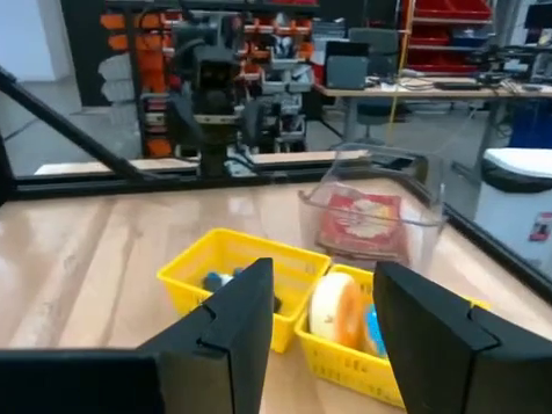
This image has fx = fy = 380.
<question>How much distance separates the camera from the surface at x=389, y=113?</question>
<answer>2596 millimeters</answer>
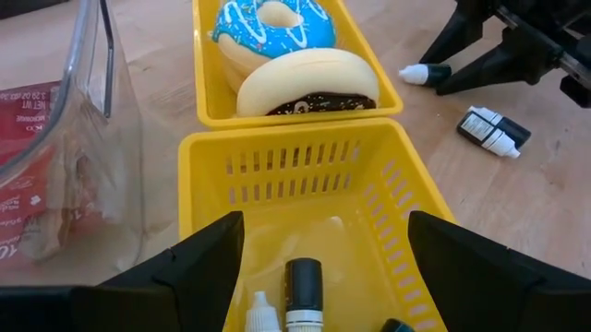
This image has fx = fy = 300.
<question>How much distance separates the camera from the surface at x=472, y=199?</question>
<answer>209 millimeters</answer>
